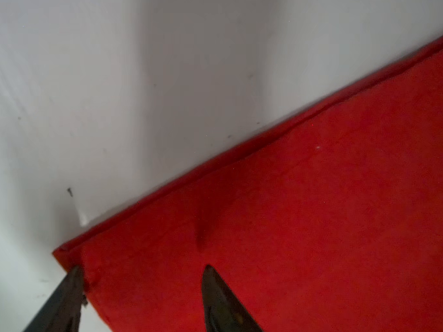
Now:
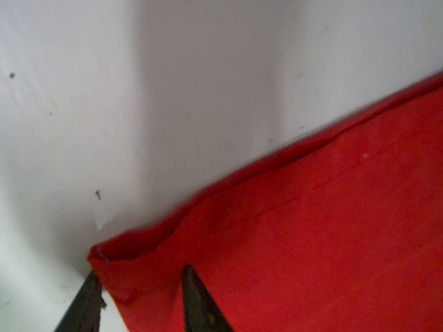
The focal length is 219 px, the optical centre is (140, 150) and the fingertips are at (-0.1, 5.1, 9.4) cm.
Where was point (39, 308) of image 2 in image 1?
[20, 302]
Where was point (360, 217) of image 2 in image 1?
[321, 204]
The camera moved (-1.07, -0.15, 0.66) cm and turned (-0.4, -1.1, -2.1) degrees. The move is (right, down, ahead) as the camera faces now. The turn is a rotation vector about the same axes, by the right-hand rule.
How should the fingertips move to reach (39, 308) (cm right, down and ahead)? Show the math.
In image 1: (20, 302)
Lens distortion: small
With the camera's turn undone = (20, 302) rotated by (0.4, 1.1, 2.1) degrees = (21, 294)
Shift in x = 21 - 39 = -18 px
Pixels from centre = 21 - 140 = -119 px
Depth = (focal length * move right - pixels from centre * move ahead) / shift = (219 * (-1.07) - (-119) * 0.66) / (-18) = (-234.33 - (-78.54)) / (-18) = -155.79 / (-18) = 8.7 cm
Right of the camera ~ -4.0 cm
Down from the camera ~ 5.9 cm
From the fingertips = (right, down, depth) - fingertips = (-4.0, 5.9, 8.7) - (-0.1, 5.1, 9.4) = (-3.9, 0.8, -0.7) cm
Would the fingertips close on that exact spot? maybe
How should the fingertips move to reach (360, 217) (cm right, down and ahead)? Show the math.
In image 1: (321, 204)
Lens distortion: small
With the camera's turn undone = (321, 204) rotated by (0.4, 1.1, 2.1) degrees = (326, 210)
Shift in x = 326 - 360 = -34 px
Pixels from centre = 326 - 140 = 186 px
Depth = (focal length * move right - pixels from centre * move ahead) / shift = (219 * (-1.07) - 186 * 0.66) / (-34) = (-234.33 - 122.76) / (-34) = -357.09 / (-34) = 10.5 cm
Right of the camera ~ 10.6 cm
Down from the camera ~ 3.0 cm
From the fingertips = (right, down, depth) - fingertips = (10.6, 3.0, 10.5) - (-0.1, 5.1, 9.4) = (10.7, -2.1, 1.1) cm
Would the fingertips close on that exact spot? no
